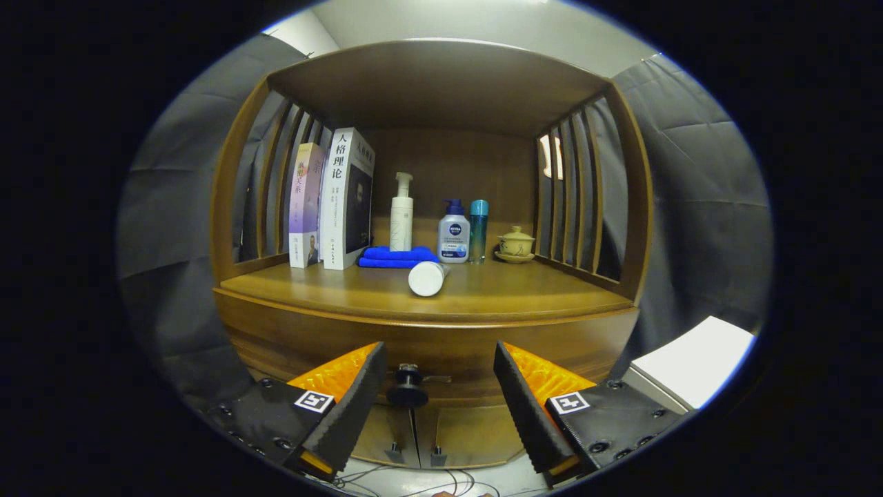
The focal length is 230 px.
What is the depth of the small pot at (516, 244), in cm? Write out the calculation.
Real size ≈ 7.0 cm
Edge pixels: (498, 237), (532, 244)
Apparent size = √((532 - 498)² + (244 - 237)²) = 35 px
Distance = focal length × real size / apparent size = 230 × 7.0 / 35 = 46.0 cm
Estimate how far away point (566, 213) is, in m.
0.385
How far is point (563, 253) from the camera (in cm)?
39.2
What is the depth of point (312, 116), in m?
0.336
